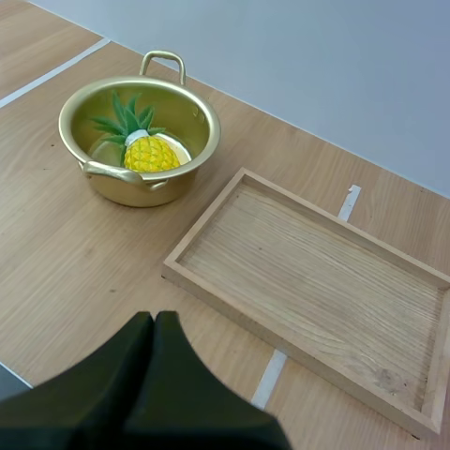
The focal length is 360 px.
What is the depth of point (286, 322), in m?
0.339
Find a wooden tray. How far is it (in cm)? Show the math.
Pixel: (356, 309)
Opposite edges: (204, 212), (449, 366)
Apparent size = sqrt((449 - 204)**2 + (366 - 212)**2) = 289 px
Real size ~ 26.4 cm
Distance = focal length * real size / apparent size = 360 * 26.4 / 289 = 32.9 cm
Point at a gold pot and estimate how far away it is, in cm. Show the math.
Pixel: (189, 121)
Opposite edges: (108, 79), (181, 193)
Apparent size = sqrt((181 - 108)**2 + (193 - 79)**2) = 135 px
Real size ~ 16.0 cm
Distance = focal length * real size / apparent size = 360 * 16.0 / 135 = 42.7 cm
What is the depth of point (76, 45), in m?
0.580
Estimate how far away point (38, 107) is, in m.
0.483
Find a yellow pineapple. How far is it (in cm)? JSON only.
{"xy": [148, 152], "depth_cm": 37.7}
